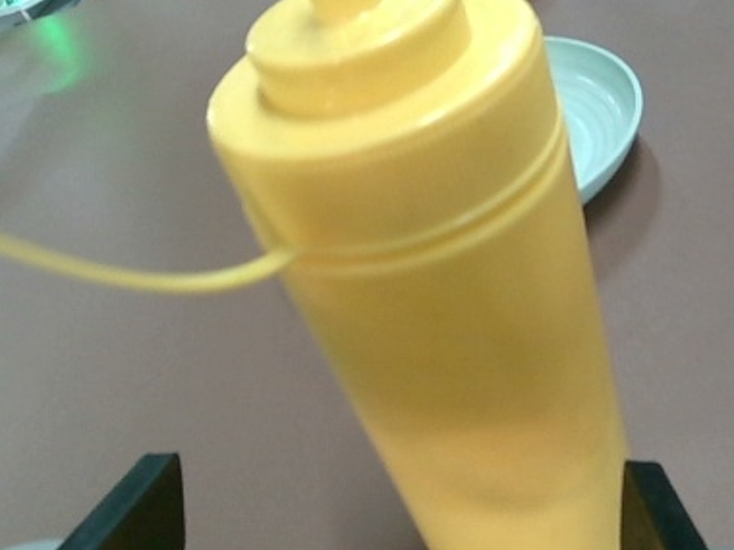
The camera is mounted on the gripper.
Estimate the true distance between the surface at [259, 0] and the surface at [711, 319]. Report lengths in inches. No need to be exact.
Just about 24 inches.
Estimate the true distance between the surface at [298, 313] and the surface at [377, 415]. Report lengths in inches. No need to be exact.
Just about 8 inches.
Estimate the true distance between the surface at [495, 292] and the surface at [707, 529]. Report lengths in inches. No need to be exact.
Just about 5 inches.
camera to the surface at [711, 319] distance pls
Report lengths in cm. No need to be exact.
I'd say 27 centimeters.
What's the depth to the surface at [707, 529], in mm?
Roughly 212 millimeters from the viewpoint.
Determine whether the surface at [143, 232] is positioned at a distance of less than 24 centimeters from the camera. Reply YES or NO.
NO.
